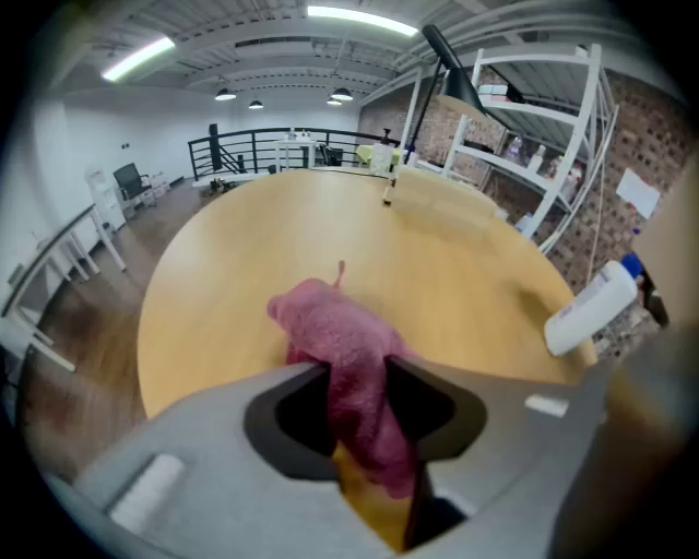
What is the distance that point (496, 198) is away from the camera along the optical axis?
128.4 centimetres

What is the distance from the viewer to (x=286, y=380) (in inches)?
2.38

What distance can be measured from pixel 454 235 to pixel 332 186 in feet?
1.019

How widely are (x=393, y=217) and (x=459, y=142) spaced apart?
1470mm

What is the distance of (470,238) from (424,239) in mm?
132

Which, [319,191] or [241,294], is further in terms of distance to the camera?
[319,191]

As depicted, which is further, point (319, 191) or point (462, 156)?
point (462, 156)

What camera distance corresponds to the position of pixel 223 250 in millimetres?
170

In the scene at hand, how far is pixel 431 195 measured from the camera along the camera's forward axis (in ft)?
0.997

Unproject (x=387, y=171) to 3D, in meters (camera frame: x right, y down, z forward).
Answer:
(0.108, -0.375, 0.521)

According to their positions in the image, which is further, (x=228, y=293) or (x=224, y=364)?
(x=228, y=293)

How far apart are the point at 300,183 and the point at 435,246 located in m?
0.349

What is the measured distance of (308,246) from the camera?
0.200 meters

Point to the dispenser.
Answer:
(590, 309)

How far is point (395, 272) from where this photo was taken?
0.190 meters

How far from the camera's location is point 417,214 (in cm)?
32.8

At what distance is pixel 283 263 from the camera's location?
171 mm

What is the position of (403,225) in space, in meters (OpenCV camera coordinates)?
(0.084, -0.093, 0.280)

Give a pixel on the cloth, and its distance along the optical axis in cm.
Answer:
(340, 342), 8.5 cm
